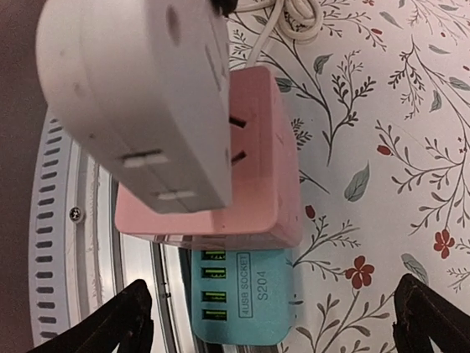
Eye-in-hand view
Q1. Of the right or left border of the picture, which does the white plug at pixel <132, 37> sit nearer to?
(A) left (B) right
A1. (A) left

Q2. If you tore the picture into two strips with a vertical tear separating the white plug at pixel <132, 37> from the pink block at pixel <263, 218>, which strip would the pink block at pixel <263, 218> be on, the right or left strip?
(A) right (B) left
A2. (A) right

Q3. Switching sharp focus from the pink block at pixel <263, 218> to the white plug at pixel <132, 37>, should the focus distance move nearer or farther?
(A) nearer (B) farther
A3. (A) nearer

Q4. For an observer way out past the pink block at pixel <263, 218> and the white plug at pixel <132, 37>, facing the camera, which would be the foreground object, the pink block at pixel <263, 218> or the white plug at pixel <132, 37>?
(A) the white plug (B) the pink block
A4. (B) the pink block

